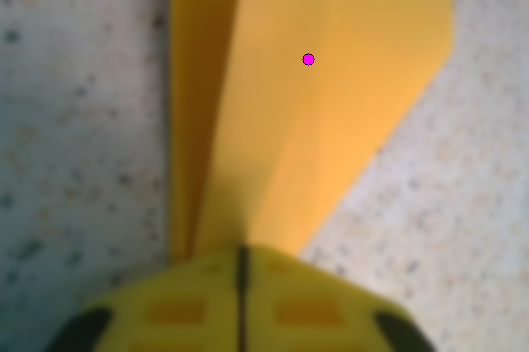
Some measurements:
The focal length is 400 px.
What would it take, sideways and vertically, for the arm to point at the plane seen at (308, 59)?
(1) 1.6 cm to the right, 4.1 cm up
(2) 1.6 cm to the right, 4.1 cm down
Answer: 1
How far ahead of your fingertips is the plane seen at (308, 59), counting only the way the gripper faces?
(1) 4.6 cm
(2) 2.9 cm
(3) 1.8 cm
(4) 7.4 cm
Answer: 2
